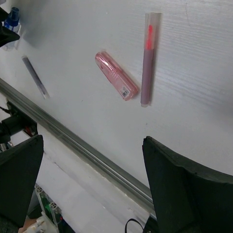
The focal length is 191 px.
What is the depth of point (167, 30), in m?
0.21
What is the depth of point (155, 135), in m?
0.29
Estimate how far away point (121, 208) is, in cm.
45.9
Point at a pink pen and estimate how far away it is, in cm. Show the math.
Location: (149, 58)
Endpoints: (147, 104), (153, 12)
Size in pixels = √((153 - 147)² + (104 - 12)²) = 92 px
Real size ≈ 11.5 cm
Distance = focal length × real size / size in pixels = 191 × 11.5 / 92 = 23.9 cm
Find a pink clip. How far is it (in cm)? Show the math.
Location: (116, 75)
Endpoints: (99, 52), (134, 96)
Size in pixels = √((134 - 99)² + (96 - 52)²) = 56 px
Real size ≈ 8.5 cm
Distance = focal length × real size / size in pixels = 191 × 8.5 / 56 = 29.0 cm
